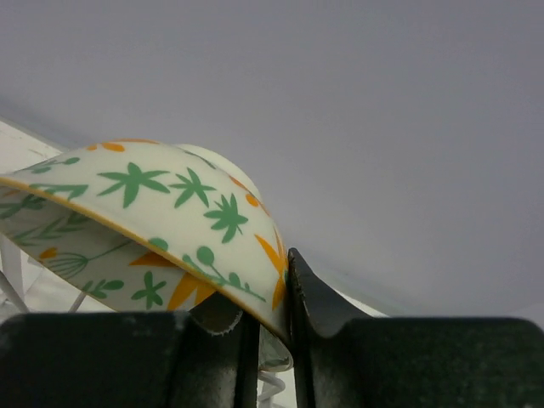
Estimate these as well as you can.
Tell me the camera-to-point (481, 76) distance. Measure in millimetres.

roughly 304 mm

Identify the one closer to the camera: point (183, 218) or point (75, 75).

point (183, 218)

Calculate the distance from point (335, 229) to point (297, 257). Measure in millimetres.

roughly 362 mm

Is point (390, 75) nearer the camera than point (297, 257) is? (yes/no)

no

